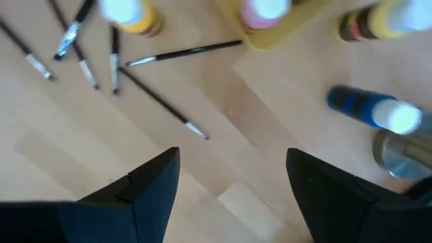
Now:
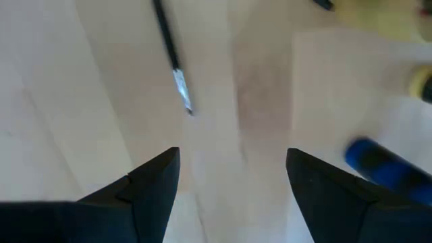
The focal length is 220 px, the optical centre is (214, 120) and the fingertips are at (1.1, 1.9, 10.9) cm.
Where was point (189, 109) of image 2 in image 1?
[206, 138]
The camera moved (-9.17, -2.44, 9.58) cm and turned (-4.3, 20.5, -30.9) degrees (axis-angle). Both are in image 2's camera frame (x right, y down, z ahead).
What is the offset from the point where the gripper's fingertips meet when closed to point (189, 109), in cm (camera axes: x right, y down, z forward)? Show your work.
Same point in image 1: (206, 138)
Lens distortion: small
Corrected for the turn = (206, 138) rotated by (4.3, -20.5, 30.9) degrees = (122, 94)
Parallax in x = 122 - 189 = -67 px
Pixels from centre = 122 - 214 = -92 px
Depth = (focal length × move right - pixels from centre × move ahead) / parallax = (220 × (-9.17) - (-92) × 9.58) / (-67) = (-2017.4 - (-881.36)) / (-67) = -1136.04 / (-67) = 17.0 cm
Right of the camera = (x - centre x) × depth / focal length = (189 - 214) × 17.0 / 220 = -1.9 cm
Down from the camera = (y - centre y) × depth / focal length = (109 - 120) × 17.0 / 220 = -0.8 cm
Offset = (right, down, depth) - fingertips = (-1.9, -0.8, 17.0) - (1.1, 1.9, 10.9) = (-3.0, -2.7, 6.1) cm
Is that point where the fingertips would close? no
